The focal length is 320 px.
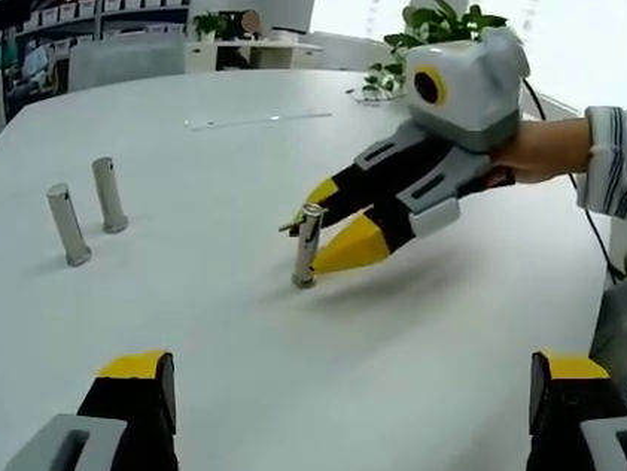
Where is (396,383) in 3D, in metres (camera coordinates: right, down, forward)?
(0.048, 0.090, 0.172)

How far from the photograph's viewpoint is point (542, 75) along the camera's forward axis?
1650 millimetres

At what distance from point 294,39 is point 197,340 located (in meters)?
3.748

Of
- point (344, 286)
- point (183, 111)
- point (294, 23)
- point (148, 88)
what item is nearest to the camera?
point (344, 286)

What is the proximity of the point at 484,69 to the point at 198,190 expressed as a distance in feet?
0.944

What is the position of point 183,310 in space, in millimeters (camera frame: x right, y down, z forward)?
(-88, 51, 198)

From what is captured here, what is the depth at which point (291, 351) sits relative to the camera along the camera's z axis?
0.186 metres

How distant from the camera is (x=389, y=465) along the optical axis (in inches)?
5.10

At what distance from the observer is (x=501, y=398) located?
6.30 inches

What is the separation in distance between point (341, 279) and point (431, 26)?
0.842 metres

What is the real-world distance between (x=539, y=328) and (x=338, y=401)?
18.4cm

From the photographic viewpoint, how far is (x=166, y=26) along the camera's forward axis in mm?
3547

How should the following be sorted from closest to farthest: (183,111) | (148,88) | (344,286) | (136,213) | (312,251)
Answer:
1. (312,251)
2. (344,286)
3. (136,213)
4. (183,111)
5. (148,88)

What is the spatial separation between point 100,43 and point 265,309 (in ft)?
3.541

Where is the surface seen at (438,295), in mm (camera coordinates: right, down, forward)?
(99, 49, 237)

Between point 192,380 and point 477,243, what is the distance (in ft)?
0.956

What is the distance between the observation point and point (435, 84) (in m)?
0.167

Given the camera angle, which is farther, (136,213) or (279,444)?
(136,213)

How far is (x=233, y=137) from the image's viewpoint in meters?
0.452

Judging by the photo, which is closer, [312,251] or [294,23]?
[312,251]

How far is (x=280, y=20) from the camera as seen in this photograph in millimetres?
3985

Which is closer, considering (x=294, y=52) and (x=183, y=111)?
(x=183, y=111)

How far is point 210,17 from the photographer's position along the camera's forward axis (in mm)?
2483
